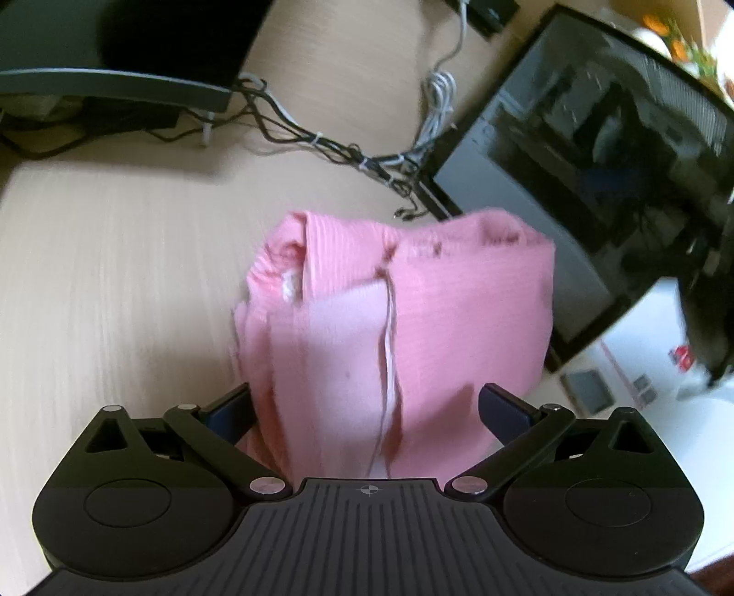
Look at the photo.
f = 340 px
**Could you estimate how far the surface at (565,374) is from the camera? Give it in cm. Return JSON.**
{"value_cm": 39.1}

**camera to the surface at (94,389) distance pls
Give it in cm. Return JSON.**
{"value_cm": 12.1}

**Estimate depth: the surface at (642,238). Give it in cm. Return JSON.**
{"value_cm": 28.7}

